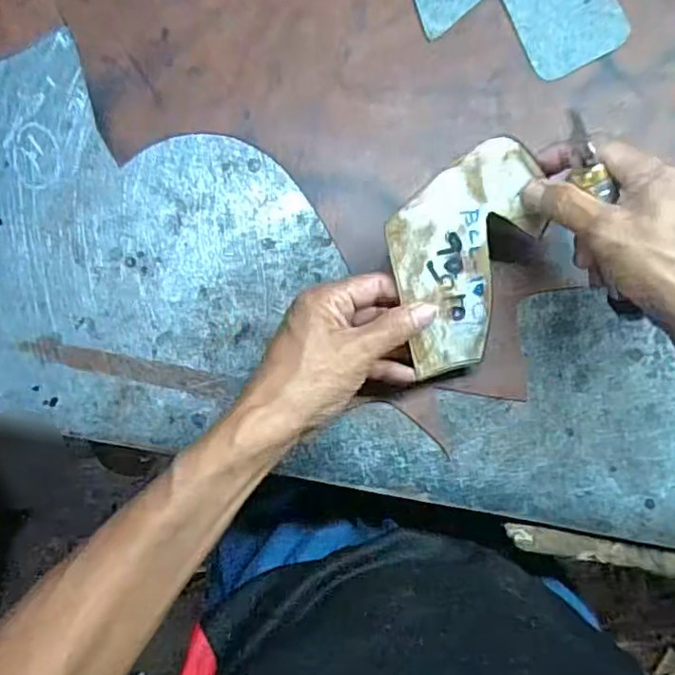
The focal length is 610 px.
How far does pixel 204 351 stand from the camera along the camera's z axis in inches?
17.02

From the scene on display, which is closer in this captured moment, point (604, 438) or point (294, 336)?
point (294, 336)

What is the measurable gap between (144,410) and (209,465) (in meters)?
0.130

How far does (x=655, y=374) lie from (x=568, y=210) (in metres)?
0.171

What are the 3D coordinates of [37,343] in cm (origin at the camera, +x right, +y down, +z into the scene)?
(-20.9, 0.4, 42.3)

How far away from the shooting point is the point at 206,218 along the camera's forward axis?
437mm

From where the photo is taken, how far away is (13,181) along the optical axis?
0.425 m

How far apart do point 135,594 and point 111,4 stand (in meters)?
0.385

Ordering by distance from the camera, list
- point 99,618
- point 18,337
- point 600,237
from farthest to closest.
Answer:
point 18,337 > point 600,237 > point 99,618

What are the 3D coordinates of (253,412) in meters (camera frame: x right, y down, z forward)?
(-0.045, 0.040, 0.326)

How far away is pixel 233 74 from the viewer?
0.435 meters

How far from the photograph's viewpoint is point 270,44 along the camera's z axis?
0.436m

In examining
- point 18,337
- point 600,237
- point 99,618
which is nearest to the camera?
point 99,618

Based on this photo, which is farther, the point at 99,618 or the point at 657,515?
the point at 657,515

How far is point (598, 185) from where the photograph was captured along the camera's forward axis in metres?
0.358

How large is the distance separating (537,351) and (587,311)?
0.049m

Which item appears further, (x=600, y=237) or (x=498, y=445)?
(x=498, y=445)

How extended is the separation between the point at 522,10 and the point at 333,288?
0.876 feet

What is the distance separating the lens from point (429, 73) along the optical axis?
1.460ft

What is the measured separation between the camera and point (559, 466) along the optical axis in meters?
0.442

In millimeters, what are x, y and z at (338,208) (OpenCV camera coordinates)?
(1, -94, 441)

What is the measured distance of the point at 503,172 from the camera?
37.2 cm
